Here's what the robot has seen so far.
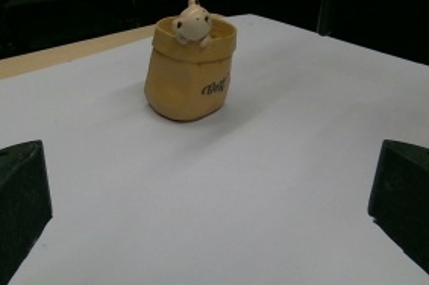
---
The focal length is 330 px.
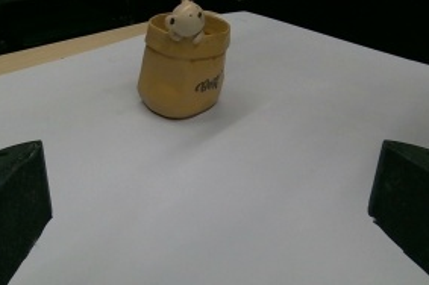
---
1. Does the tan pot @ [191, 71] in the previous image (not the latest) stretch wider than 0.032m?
Yes
